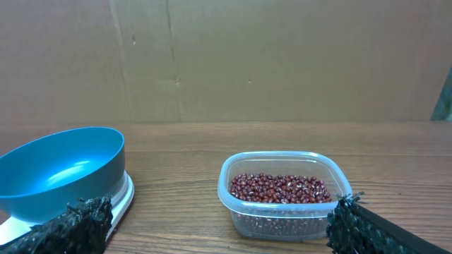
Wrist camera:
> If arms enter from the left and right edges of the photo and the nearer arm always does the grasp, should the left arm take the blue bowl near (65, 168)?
yes
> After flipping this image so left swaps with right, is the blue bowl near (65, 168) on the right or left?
right
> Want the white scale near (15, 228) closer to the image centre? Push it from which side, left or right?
left
